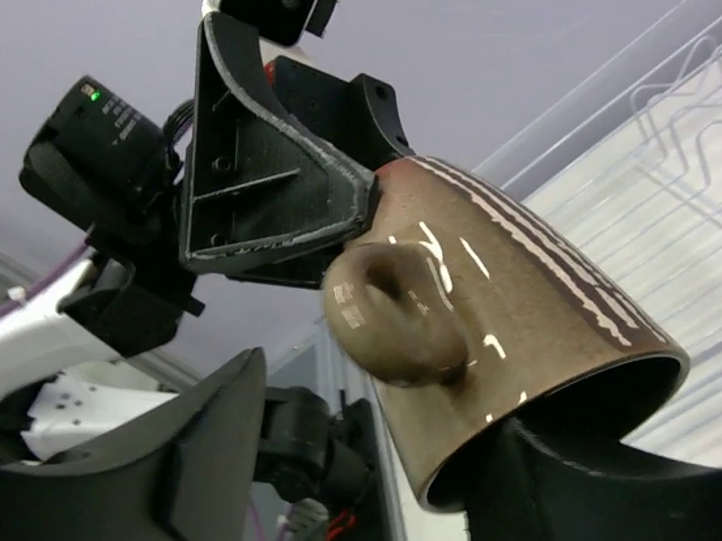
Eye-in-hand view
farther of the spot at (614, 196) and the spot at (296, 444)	the spot at (614, 196)
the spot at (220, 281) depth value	71.5 centimeters
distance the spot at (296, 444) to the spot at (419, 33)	43.6 centimeters
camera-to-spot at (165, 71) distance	54.9 centimeters
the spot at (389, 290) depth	10.1 centimeters
